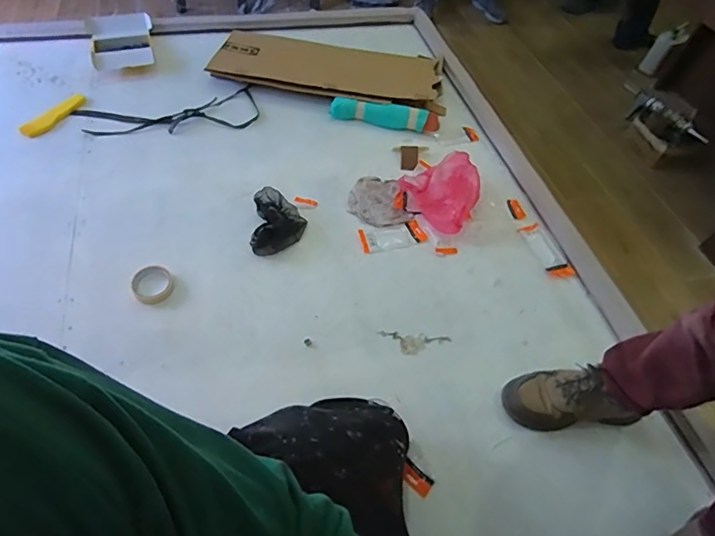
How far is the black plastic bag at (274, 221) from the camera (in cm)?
121.8
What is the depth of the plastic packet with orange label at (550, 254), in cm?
123.8
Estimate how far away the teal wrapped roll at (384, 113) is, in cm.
149.3
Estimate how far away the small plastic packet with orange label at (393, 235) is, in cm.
123.8
